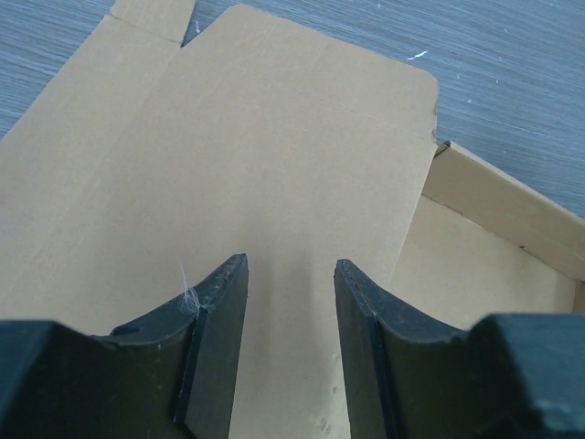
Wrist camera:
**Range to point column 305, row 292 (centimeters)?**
18.5 centimeters

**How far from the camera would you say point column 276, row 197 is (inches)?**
7.8 inches

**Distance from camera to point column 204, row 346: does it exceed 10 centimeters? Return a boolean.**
False

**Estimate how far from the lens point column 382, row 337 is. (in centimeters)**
7.1 centimeters

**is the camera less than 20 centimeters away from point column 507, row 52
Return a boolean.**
False

